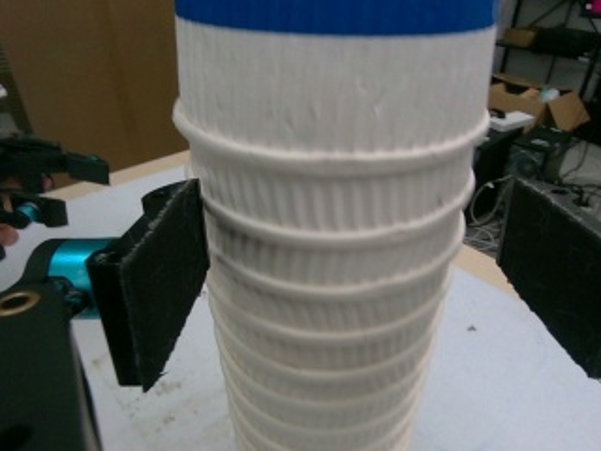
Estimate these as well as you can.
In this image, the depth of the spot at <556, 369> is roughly 0.364 metres.
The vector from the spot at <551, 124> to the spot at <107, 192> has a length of 2.299 metres.
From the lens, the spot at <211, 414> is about 0.334 metres away.
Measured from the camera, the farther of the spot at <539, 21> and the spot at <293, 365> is the spot at <539, 21>.
